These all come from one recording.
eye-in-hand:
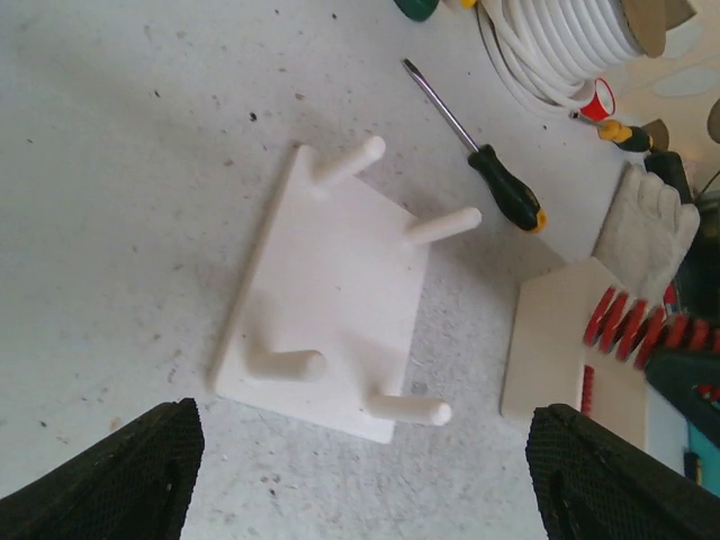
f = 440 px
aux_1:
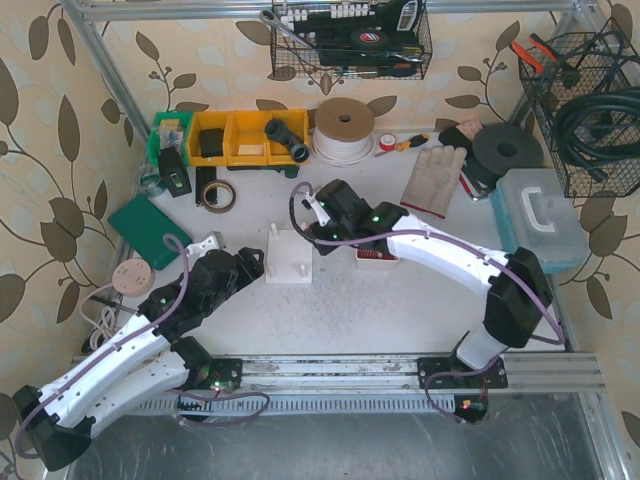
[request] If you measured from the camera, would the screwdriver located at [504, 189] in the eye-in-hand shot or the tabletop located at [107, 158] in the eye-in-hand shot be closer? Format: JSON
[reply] {"estimate": "tabletop"}
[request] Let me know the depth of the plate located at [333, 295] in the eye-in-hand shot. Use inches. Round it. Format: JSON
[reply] {"estimate_in": 11}
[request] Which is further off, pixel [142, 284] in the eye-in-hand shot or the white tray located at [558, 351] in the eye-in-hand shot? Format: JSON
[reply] {"estimate": "white tray located at [558, 351] in the eye-in-hand shot"}
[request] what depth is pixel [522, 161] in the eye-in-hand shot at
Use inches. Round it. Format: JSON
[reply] {"estimate_in": 18}
